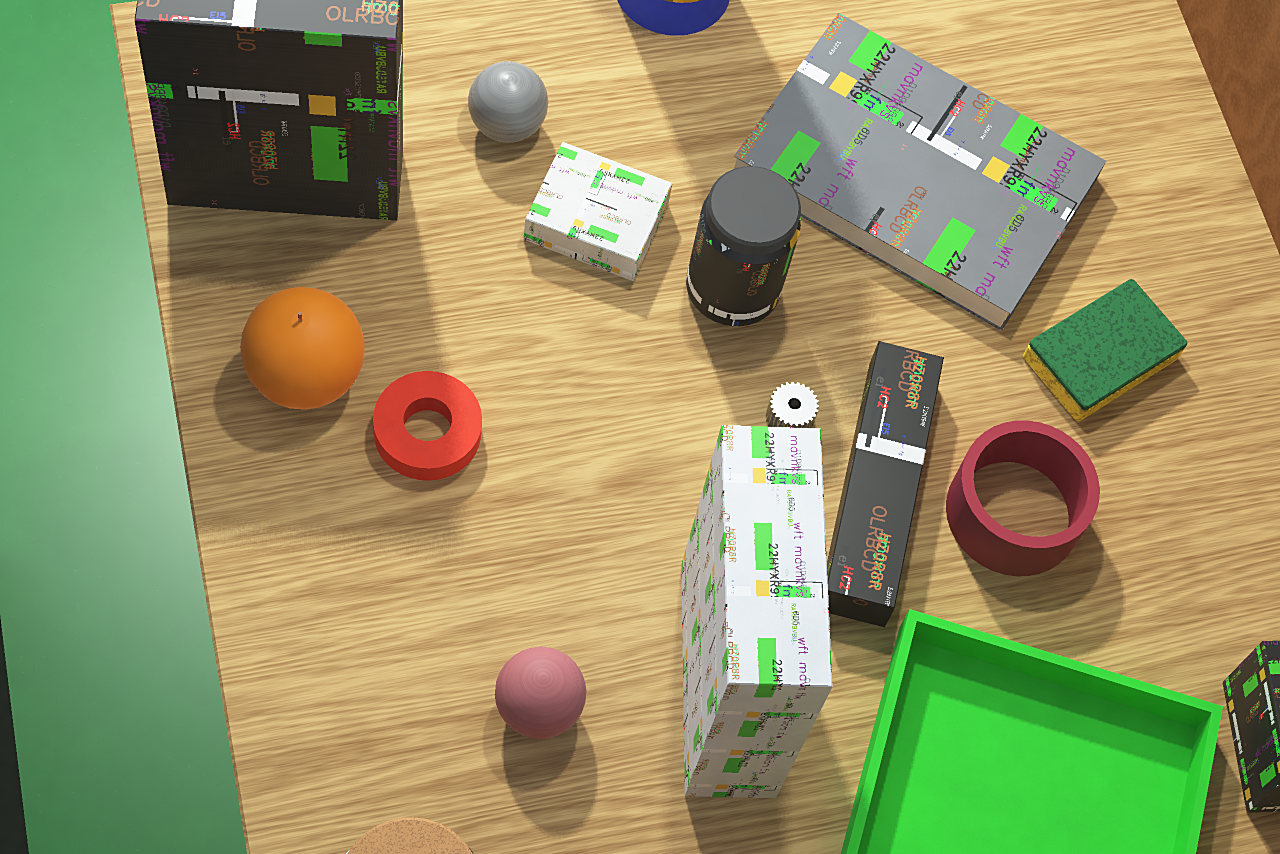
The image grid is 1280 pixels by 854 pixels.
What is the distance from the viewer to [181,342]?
1.501 metres

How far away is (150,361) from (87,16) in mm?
483

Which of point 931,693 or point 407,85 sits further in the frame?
point 407,85

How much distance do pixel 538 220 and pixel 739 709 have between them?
435mm

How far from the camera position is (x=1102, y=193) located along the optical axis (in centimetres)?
162.4

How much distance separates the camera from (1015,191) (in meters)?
1.587

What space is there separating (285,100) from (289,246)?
141mm

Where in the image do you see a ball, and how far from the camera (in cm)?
(540, 692), 135.8 cm

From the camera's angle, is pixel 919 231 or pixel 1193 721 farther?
pixel 919 231

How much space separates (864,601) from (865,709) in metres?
0.070

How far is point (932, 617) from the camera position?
142.8cm

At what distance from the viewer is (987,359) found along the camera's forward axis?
155.4 centimetres

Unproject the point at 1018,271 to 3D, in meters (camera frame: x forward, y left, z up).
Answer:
(1.558, -0.264, 0.108)

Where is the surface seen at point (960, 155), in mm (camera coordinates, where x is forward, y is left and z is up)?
(1597, -229, 194)

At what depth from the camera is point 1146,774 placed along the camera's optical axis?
4.682ft

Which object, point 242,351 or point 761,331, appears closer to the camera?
point 242,351

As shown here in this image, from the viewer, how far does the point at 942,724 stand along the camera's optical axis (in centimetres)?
142.9

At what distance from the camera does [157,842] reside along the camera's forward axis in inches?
89.72
